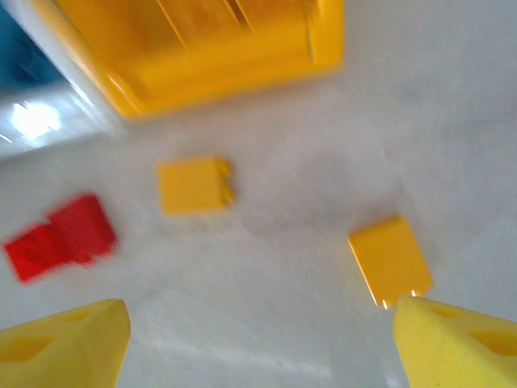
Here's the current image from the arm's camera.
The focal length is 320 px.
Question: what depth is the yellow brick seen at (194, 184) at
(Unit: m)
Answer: ~0.184 m

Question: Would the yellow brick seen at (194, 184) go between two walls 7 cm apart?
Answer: Yes

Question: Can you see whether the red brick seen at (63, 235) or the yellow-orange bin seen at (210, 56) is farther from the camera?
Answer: The red brick

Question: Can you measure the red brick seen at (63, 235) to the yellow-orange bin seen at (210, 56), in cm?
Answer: ~15.0 cm

